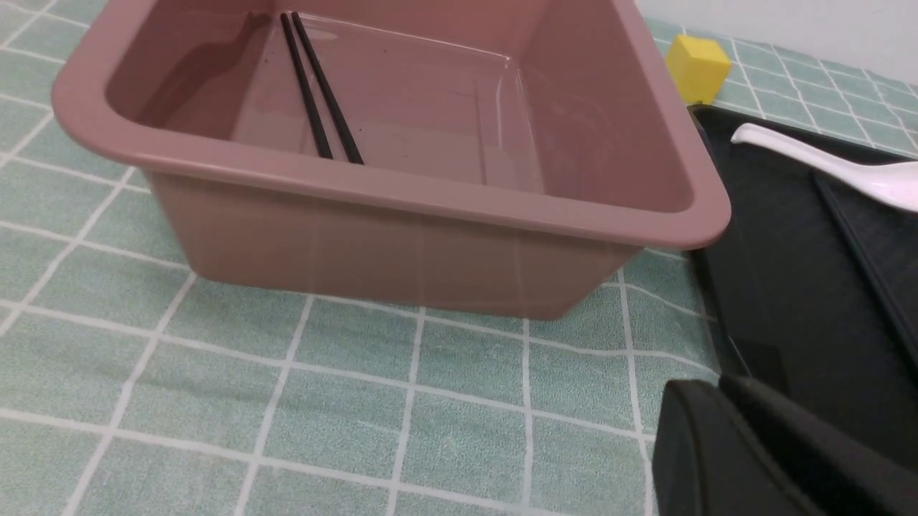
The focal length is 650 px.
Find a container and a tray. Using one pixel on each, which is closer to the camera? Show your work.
Container: at (429, 197), depth ≈ 19.8 cm
Tray: at (775, 287), depth ≈ 34.5 cm
Compare the depths: 19.8 < 34.5
Closer to the camera: container
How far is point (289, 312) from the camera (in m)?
0.26
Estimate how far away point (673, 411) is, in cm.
11.0
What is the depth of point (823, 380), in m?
0.30
